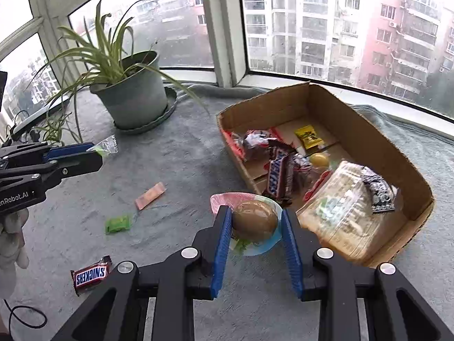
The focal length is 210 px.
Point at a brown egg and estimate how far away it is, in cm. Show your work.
Location: (253, 218)
Endpoints: (255, 200), (255, 241)
Apparent span = 241 − 200 = 41 px
Actual span ≈ 2.4 cm
Depth = focal length × actual span / apparent span = 210 × 2.4 / 41 = 12.3 cm
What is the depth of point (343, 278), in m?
0.061
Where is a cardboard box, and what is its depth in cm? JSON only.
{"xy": [349, 138], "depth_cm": 28.8}
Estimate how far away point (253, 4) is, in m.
0.315
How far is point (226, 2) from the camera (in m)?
0.289
